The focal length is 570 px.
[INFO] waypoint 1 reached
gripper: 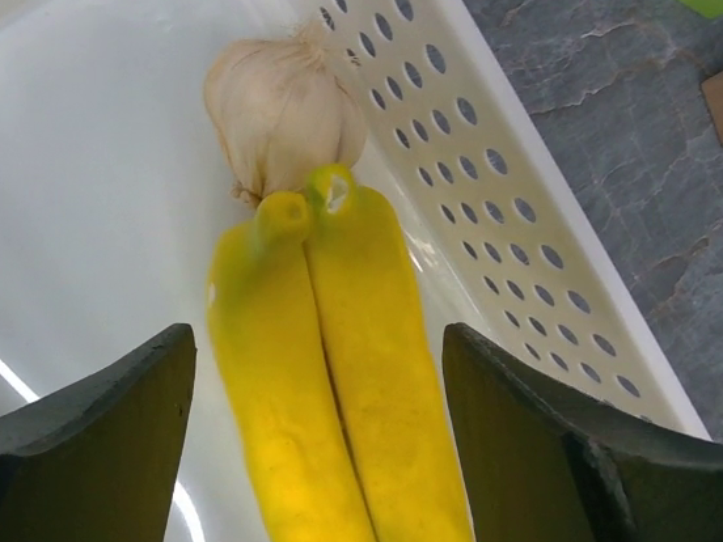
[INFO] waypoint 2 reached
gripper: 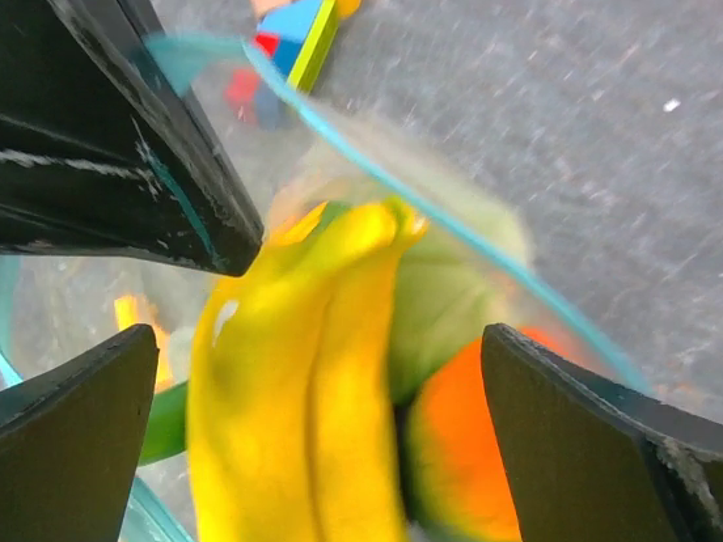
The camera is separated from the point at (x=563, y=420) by 10.1 cm.
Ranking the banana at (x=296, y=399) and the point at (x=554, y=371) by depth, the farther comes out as the banana at (x=296, y=399).
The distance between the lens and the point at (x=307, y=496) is 16.8 cm.
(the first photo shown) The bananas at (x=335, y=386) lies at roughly 16.8 cm from the camera.
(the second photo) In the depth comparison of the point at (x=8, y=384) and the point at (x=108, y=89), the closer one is the point at (x=108, y=89).
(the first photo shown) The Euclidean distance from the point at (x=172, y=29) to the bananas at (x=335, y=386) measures 12.9 cm.
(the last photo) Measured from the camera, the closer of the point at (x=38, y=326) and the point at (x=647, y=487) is the point at (x=647, y=487).
